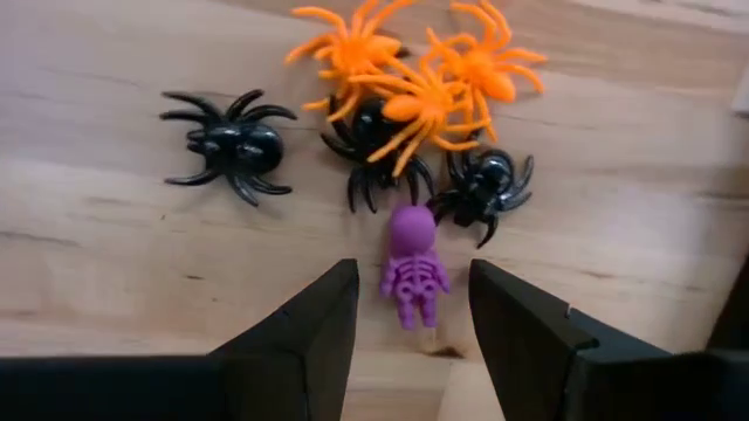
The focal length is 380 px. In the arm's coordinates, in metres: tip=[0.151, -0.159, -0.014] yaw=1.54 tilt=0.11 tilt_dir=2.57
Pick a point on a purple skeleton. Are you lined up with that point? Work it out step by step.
Purple skeleton: at (412, 275)
Where the gripper would land: (418, 273)
Offset right in the picture ~ -0.002 m
Offset up in the picture ~ 0.005 m
Picture right, in the arm's axes = (cos(yaw), sin(yaw)) = (cos(1.54), sin(1.54)) = (0.031, 1.000)
Picture up, in the arm's axes = (-sin(yaw), cos(yaw)) = (-1.000, 0.031)
Move = offset right * picture right + offset up * picture up = -0.002 * (0.031, 1.000) + 0.005 * (-1.000, 0.031) = (-0.005, -0.002) m
Target = tip + move = (0.151, -0.159) + (-0.005, -0.002) = (0.146, -0.161) m
Distance to move = sqrt((-0.005)**2 + (-0.002)**2) = 0.005 m
Lined up (within 0.02 m)? 0.005 < 0.02, so yes
